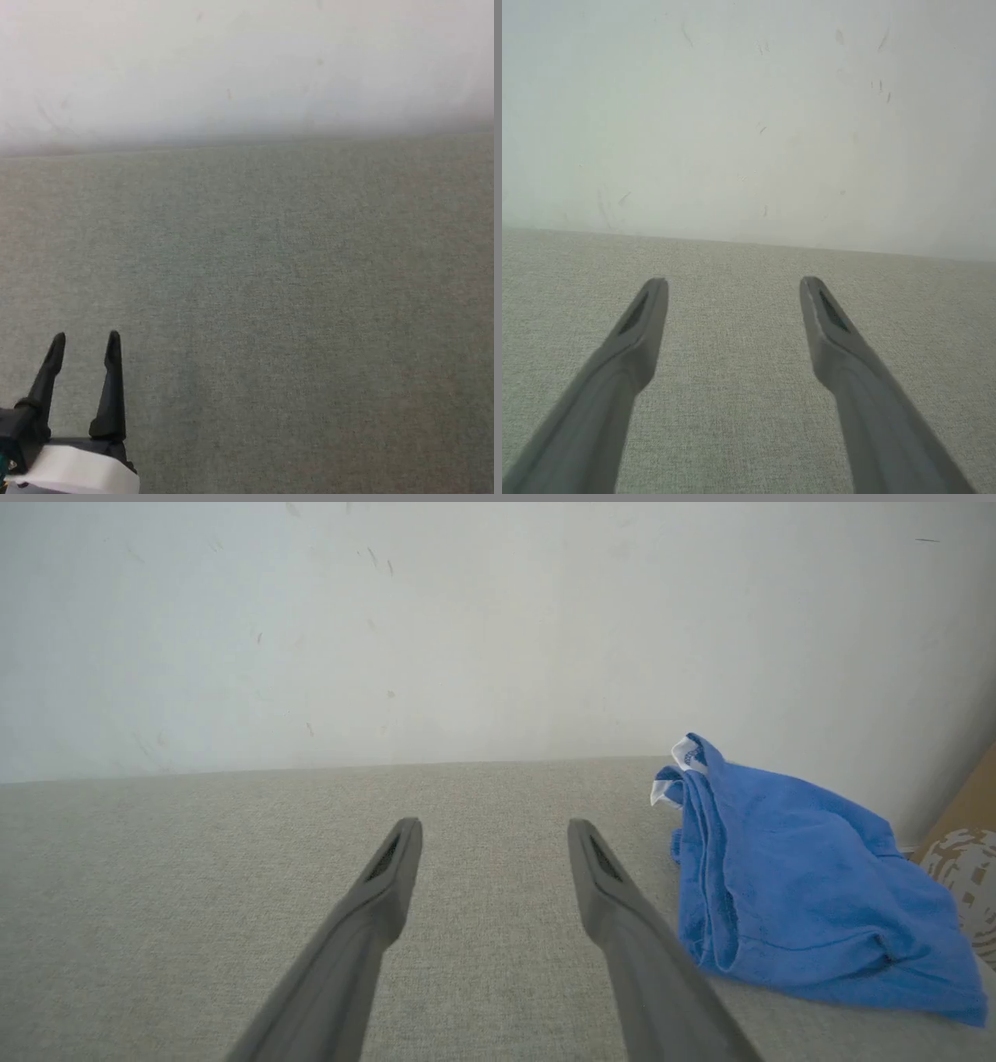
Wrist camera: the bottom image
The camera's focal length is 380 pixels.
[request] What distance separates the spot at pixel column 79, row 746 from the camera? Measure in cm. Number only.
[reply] 56.2
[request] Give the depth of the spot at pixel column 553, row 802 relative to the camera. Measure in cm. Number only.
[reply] 35.0
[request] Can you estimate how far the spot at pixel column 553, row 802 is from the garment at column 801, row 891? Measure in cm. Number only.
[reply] 18.8
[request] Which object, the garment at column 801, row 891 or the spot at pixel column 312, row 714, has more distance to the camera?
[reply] spot at pixel column 312, row 714
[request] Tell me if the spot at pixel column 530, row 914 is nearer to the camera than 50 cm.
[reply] yes
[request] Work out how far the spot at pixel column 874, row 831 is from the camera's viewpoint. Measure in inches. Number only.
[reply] 9.8
